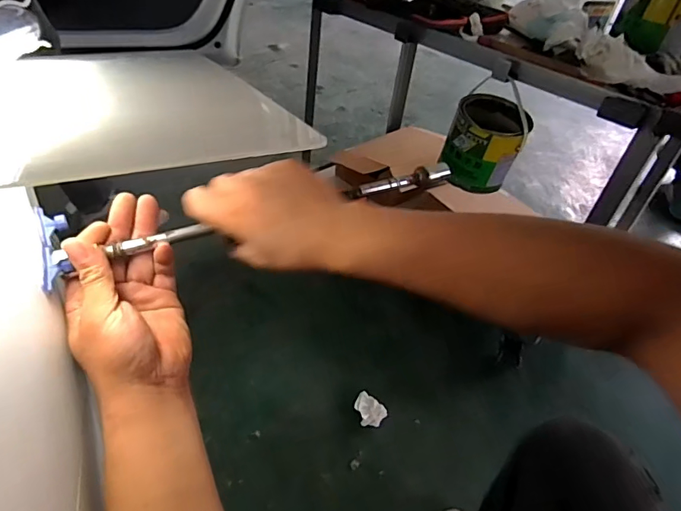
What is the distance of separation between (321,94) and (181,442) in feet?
7.344

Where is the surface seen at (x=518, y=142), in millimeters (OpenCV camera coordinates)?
(354, -224, 896)

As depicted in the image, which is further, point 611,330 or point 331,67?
point 331,67

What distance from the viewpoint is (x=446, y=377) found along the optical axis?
3.785 feet

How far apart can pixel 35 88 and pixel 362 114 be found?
1943 mm

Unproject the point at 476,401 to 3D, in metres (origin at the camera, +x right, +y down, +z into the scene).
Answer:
(0.344, 0.369, 1.137)

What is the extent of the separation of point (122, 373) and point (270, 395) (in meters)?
0.773

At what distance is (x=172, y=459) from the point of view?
12.98 inches

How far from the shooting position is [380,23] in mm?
1065

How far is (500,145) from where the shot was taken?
0.900 meters

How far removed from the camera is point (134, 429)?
328 millimetres

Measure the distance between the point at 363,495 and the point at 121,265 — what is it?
74.6cm

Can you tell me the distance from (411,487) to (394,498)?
0.138ft

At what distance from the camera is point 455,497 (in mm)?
898

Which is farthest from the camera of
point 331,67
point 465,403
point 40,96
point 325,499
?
point 331,67

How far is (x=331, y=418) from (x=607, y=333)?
79.6cm

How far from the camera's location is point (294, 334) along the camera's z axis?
4.011ft

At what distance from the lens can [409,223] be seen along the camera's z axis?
0.347m

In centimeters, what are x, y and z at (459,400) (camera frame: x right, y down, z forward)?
(30.1, 36.6, 114.0)

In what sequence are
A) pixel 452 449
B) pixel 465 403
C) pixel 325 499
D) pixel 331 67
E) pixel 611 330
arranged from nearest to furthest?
pixel 611 330, pixel 325 499, pixel 452 449, pixel 465 403, pixel 331 67

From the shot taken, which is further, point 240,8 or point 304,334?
point 240,8

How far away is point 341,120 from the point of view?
2.108m

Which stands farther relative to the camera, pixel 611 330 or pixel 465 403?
pixel 465 403
